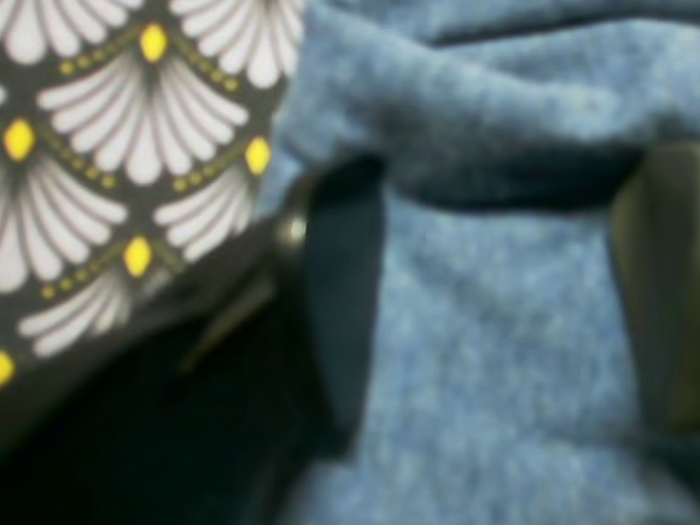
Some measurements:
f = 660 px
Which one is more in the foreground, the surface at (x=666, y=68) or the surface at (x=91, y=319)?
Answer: the surface at (x=666, y=68)
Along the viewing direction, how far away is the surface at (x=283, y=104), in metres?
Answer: 0.130 m
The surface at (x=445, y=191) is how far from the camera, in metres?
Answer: 0.115 m
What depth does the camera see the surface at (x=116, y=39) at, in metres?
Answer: 0.129 m
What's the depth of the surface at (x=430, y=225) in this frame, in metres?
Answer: 0.116 m
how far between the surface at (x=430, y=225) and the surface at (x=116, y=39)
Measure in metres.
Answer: 0.065 m
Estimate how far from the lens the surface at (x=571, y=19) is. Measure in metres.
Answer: 0.111 m
